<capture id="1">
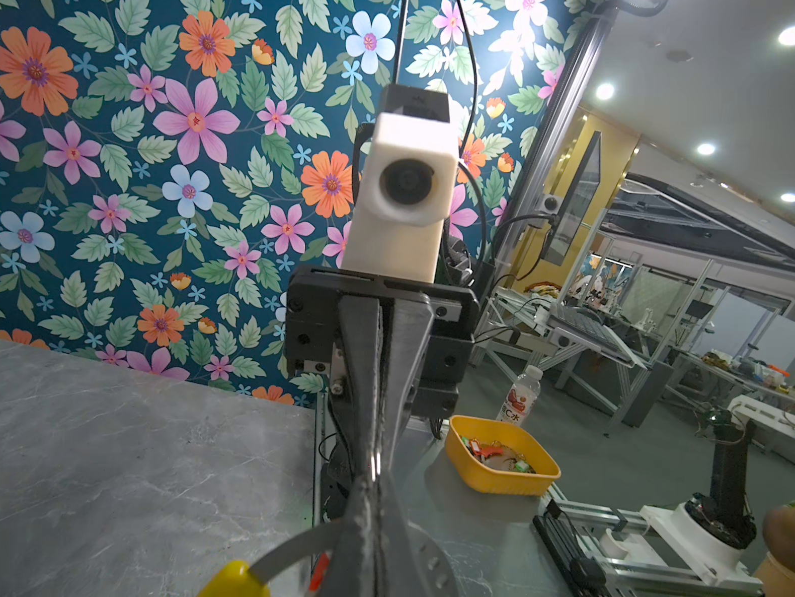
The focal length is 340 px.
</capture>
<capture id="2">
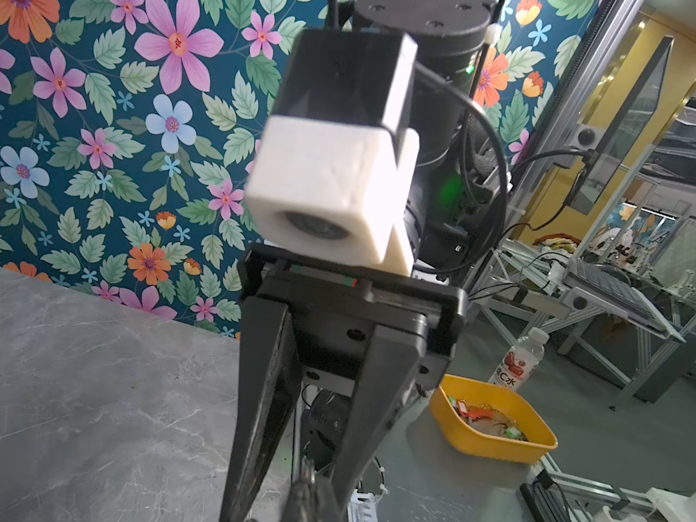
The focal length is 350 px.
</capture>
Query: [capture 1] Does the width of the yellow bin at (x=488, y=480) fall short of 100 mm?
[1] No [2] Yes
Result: [1]
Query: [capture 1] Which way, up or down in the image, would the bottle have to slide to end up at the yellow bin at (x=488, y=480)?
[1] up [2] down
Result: [2]
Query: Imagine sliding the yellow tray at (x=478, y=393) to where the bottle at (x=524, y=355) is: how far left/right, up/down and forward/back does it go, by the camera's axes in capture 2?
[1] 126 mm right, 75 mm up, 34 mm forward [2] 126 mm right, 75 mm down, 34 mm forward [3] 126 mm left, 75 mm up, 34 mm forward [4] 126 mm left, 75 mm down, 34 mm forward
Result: [1]
